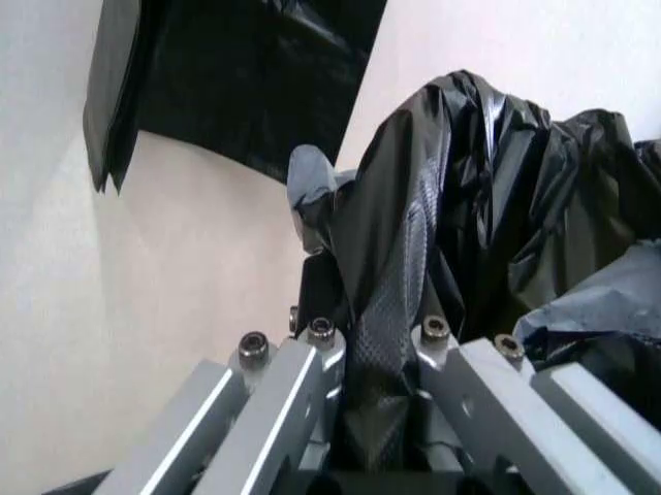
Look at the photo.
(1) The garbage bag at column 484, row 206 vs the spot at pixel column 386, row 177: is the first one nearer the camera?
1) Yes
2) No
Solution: 2) No
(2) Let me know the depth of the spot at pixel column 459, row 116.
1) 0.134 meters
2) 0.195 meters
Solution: 1) 0.134 meters
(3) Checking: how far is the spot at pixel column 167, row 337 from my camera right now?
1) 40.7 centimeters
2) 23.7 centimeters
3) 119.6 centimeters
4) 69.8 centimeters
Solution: 1) 40.7 centimeters
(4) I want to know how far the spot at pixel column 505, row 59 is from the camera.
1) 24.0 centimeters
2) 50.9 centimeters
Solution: 2) 50.9 centimeters
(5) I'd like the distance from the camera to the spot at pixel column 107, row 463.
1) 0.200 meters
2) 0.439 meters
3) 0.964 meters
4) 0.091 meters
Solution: 2) 0.439 meters
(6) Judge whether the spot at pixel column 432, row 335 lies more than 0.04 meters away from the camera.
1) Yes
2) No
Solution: 1) Yes
